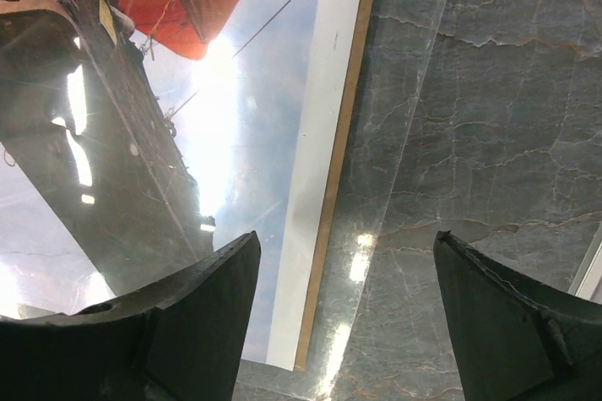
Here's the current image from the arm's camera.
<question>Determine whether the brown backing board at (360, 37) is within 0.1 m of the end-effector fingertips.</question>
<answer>yep</answer>
